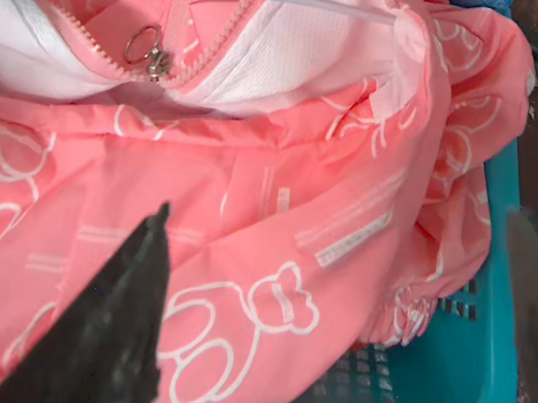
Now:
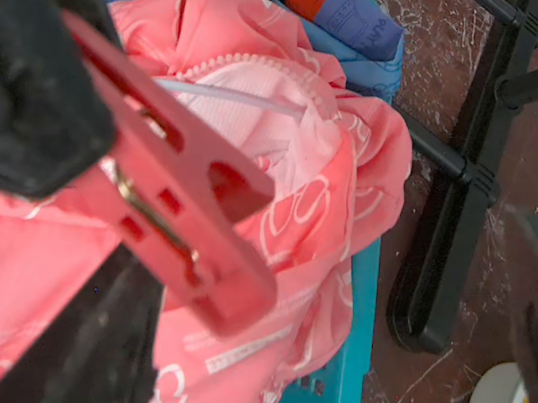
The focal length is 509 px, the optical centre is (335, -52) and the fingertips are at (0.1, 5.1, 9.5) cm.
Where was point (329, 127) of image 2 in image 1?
[417, 30]
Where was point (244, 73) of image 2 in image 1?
out of view
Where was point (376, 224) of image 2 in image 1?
[499, 132]
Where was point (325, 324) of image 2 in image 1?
[455, 236]
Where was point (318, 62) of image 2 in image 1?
out of view
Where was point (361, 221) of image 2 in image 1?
[481, 132]
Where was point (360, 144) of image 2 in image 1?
[468, 52]
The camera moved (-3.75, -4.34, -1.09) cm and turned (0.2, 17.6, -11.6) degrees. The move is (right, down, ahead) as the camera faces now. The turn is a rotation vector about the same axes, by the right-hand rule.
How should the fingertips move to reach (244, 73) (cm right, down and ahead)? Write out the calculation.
Match in image 1: out of view, so can't triangulate
Depth by eye ≈ 22.7 cm
Right of the camera ≈ -4.1 cm
Down from the camera ≈ 5.2 cm
Offset = (right, down, depth) - fingertips = (-4.1, 5.2, 22.7) - (0.1, 5.1, 9.5) = (-4.2, 0.1, 13.2) cm
Would the fingertips close on that exact spot? no
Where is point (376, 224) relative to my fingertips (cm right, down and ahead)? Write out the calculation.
Match in image 1: (499, 132)
Lens distortion: small, but non-square pixels can throw off triangulation
Depth by eye ≈ 25.6 cm
Right of the camera ≈ 2.1 cm
Down from the camera ≈ 13.0 cm
Offset = (right, down, depth) - fingertips = (2.1, 13.0, 25.6) - (0.1, 5.1, 9.5) = (2.0, 7.9, 16.1) cm
Would the fingertips close on that exact spot? no
